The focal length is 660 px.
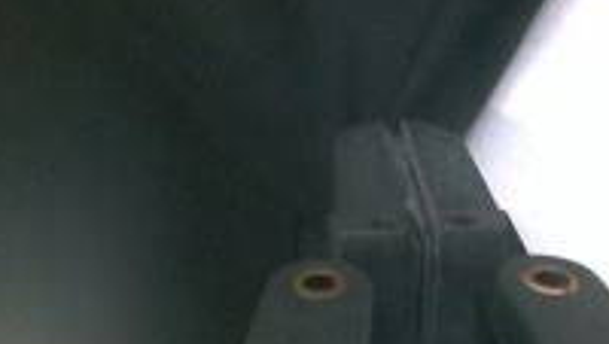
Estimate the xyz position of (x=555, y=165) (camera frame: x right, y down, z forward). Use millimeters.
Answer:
(47, -1, 121)

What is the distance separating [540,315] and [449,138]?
39mm

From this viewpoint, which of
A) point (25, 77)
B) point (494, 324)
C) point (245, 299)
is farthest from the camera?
point (25, 77)

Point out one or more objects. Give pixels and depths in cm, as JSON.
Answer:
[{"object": "shorts", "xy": [147, 1], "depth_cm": 13.5}]

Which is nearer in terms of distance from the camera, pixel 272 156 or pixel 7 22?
pixel 272 156

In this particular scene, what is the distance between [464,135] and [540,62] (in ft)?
0.07

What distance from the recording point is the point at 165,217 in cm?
11.7

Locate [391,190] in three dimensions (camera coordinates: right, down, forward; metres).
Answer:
(0.011, 0.002, 0.083)

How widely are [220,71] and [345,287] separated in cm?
6.4

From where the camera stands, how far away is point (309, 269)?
7.4cm

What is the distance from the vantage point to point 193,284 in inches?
4.32

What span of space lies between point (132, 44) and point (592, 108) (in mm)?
92

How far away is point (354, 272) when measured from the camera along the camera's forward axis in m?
0.07

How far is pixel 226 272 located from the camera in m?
0.11

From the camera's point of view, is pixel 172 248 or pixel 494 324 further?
pixel 172 248

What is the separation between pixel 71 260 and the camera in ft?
0.39

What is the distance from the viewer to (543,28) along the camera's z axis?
0.362 ft

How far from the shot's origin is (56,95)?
136 millimetres
